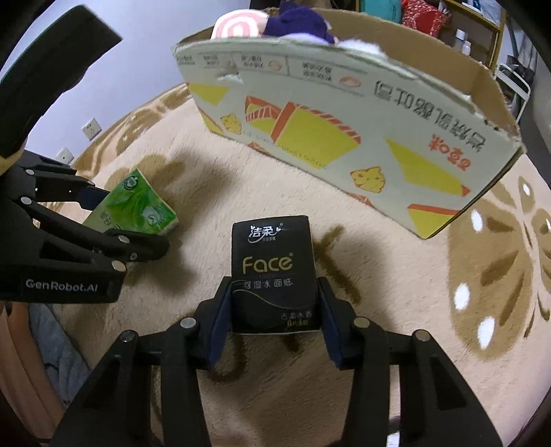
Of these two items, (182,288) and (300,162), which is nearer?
(182,288)

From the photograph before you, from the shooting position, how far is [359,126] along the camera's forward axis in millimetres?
98

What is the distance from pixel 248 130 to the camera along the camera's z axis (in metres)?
0.168

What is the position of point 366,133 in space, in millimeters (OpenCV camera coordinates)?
(49, -51, 99)

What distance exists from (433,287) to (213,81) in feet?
0.737

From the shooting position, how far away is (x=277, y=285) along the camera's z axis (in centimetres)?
10.5

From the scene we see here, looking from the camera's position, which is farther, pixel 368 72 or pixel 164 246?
pixel 164 246

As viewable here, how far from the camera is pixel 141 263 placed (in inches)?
5.77

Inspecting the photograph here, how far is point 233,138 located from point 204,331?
0.179m

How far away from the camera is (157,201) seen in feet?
0.435

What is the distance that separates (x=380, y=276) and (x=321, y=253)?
1.73 inches

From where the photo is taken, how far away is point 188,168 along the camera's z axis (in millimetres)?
189

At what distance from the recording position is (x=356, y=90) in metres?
0.079

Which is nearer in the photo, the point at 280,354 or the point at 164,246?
the point at 280,354

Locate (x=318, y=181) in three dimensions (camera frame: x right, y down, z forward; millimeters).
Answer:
(35, -38, 166)

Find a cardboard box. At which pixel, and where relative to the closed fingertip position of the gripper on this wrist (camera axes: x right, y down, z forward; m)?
(344, 137), offset (0.040, -0.090, -0.017)

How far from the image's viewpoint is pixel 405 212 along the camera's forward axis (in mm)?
128

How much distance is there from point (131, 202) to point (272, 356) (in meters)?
0.140
